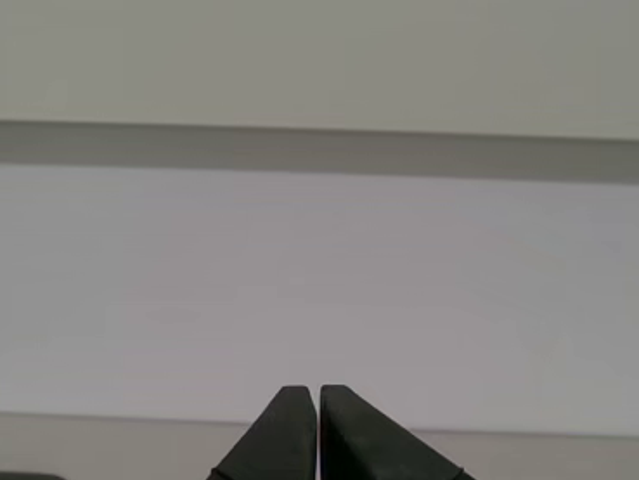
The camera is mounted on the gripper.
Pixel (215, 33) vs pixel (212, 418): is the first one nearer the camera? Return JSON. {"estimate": true}
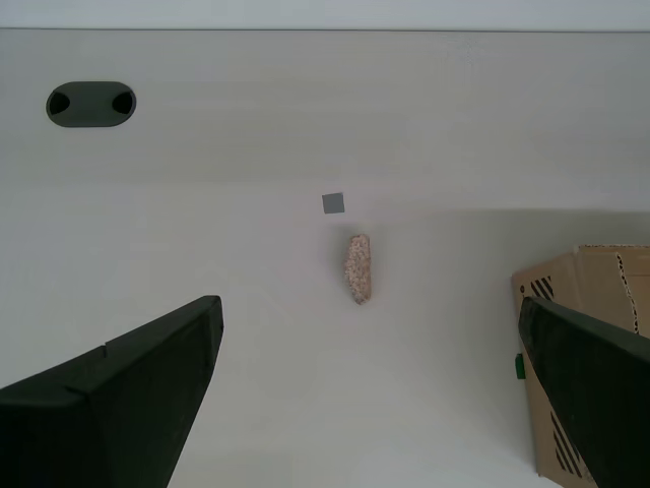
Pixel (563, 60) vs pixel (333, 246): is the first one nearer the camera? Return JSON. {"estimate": false}
